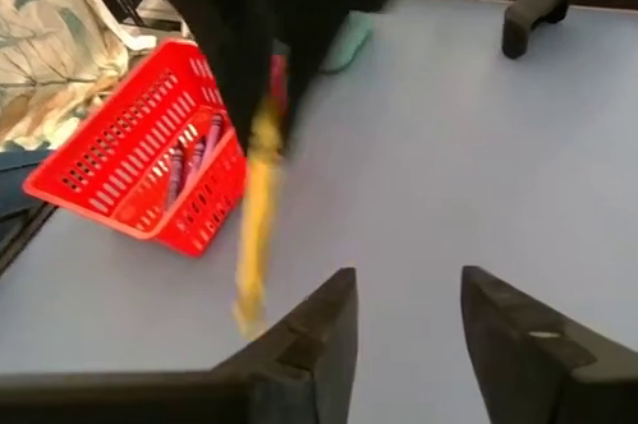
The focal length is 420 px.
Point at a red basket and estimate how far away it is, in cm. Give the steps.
Position in the image: (104, 176)
Opposite edges: (101, 108), (219, 225)
Size in pixels = sqrt((219 - 101)^2 + (225 - 108)^2) = 166 px
True size: about 11.8 cm
Depth = focal length * true size / size in pixels = 420 * 11.8 / 166 = 29.9 cm
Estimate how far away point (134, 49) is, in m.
1.87
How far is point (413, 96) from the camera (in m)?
0.33
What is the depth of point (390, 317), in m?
0.24
